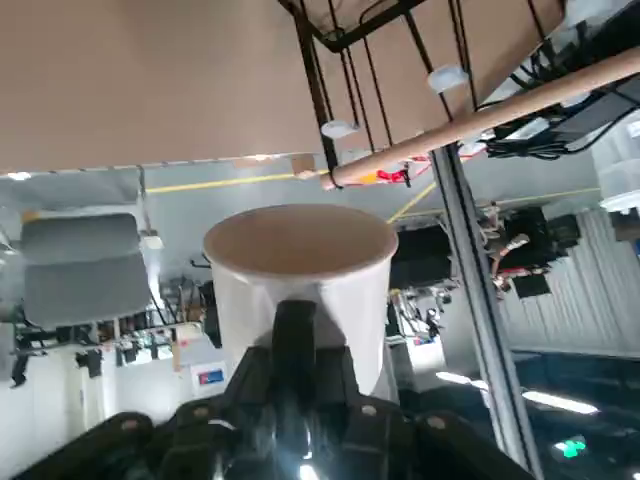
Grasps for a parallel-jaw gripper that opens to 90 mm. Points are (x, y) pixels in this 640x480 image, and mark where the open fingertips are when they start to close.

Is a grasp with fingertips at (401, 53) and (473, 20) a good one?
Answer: Yes

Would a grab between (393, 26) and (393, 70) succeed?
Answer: No

